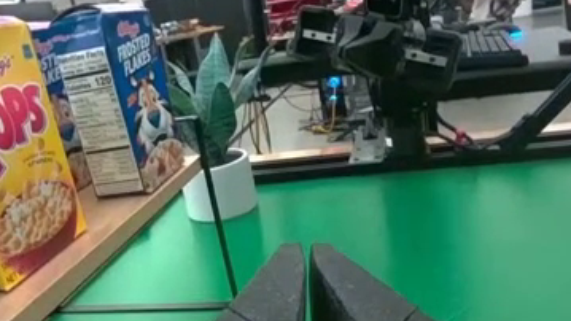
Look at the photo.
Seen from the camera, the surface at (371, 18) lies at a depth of 58 cm.
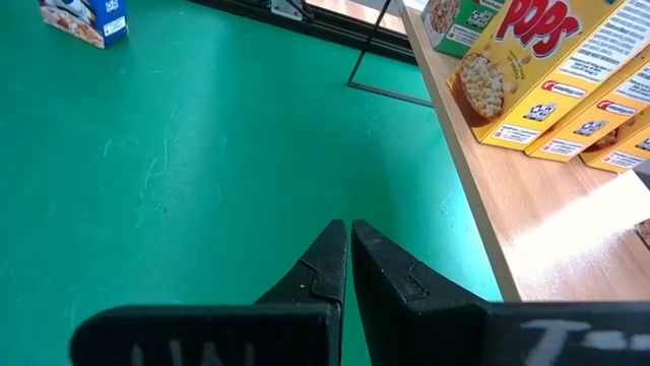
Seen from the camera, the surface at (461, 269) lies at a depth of 35 cm.
